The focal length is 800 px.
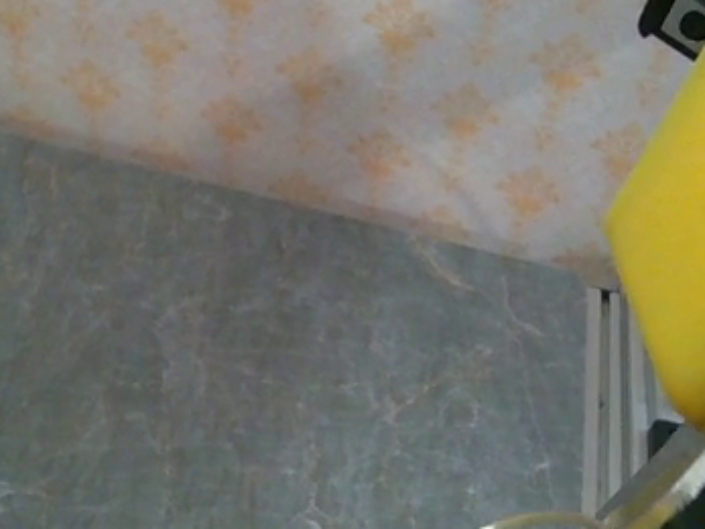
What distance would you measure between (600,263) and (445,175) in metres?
0.17

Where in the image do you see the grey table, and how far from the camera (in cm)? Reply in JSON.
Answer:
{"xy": [74, 369], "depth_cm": 53.9}

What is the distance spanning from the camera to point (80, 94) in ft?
2.58

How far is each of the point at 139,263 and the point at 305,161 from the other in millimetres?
204

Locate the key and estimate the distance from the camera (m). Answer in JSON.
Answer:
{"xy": [685, 479], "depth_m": 0.071}

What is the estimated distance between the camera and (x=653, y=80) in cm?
63.7

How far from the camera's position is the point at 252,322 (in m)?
0.59

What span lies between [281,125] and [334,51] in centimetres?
9.1

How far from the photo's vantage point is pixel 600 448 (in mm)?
534

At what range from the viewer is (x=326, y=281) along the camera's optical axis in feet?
2.11

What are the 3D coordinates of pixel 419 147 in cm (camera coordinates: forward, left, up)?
(72.5, -6.2, 10.5)

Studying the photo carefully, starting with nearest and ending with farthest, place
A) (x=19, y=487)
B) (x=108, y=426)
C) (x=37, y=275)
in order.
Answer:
(x=19, y=487), (x=108, y=426), (x=37, y=275)

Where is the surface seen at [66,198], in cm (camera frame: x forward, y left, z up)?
(68.9, 23.9, 5.5)

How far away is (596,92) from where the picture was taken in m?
0.66

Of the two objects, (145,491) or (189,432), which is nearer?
(145,491)

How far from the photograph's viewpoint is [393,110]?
2.336ft

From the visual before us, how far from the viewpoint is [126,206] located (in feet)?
2.26

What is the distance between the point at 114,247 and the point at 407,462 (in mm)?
296

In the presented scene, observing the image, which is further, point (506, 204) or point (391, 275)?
point (506, 204)
